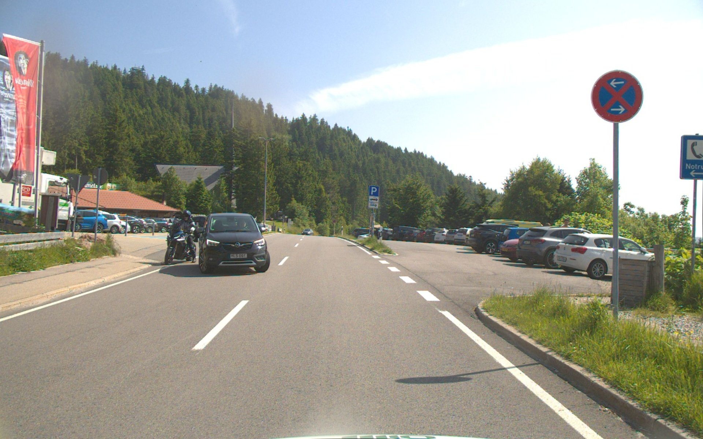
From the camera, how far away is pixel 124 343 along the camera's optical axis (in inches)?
287

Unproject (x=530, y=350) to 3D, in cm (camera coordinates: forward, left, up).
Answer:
(688, -202, -149)

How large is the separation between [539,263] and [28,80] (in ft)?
63.6

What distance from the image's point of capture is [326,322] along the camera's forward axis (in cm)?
863

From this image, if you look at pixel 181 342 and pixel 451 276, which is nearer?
pixel 181 342

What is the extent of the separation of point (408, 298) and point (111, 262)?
436 inches

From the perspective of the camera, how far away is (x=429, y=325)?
860 cm

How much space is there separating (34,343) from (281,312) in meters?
3.55

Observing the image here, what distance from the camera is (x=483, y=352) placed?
693 centimetres

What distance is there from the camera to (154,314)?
30.6 feet

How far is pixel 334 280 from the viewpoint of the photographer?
1441cm

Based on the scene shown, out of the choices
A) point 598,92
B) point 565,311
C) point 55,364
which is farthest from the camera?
point 565,311

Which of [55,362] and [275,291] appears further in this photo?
[275,291]

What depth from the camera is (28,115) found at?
16.9m

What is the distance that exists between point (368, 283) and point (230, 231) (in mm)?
4749

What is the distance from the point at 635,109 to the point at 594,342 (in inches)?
106

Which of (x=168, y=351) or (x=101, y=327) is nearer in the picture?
(x=168, y=351)

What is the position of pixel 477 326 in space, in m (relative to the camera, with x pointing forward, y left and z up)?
(8.39, -1.71, -1.50)

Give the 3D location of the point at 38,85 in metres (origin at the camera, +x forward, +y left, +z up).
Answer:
(17.34, 9.35, 3.64)

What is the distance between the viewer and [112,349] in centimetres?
693

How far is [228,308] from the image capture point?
10.1 meters

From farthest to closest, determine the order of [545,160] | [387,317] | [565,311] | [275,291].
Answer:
1. [545,160]
2. [275,291]
3. [387,317]
4. [565,311]

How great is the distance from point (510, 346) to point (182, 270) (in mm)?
12049
